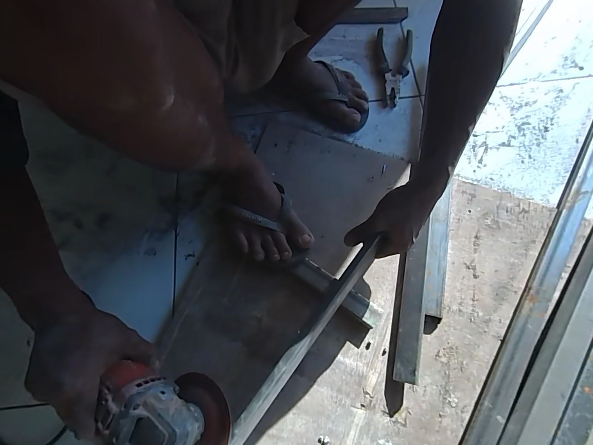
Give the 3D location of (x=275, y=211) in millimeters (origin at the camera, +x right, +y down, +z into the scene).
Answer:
(-34, -18, 512)

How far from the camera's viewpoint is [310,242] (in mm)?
506

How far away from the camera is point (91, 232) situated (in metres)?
0.587

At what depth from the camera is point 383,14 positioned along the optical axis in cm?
70.8

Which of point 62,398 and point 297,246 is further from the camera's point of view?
point 297,246

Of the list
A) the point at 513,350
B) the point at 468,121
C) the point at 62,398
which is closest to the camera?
the point at 62,398

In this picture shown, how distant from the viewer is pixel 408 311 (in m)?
0.492

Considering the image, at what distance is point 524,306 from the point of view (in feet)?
1.621

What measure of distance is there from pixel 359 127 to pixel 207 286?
0.412 meters

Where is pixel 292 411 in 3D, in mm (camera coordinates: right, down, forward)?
(-6, 278, 466)

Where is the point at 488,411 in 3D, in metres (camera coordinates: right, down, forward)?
(0.271, 0.266, 0.445)

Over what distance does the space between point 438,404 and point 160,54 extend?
21.40 inches

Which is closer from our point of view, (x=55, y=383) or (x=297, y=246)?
(x=55, y=383)

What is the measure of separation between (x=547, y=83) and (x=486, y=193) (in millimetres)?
306

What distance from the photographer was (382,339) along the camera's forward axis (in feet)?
1.621

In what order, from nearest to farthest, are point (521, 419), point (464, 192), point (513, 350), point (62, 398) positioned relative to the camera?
point (62, 398)
point (521, 419)
point (513, 350)
point (464, 192)

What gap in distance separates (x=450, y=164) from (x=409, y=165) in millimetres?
210

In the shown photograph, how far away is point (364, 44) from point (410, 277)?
52.1cm

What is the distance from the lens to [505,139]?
2.017 ft

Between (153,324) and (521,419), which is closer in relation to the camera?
(521,419)

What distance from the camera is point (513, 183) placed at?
583 mm

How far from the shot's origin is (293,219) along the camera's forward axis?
51.4 cm

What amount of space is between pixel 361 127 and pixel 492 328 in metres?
0.420
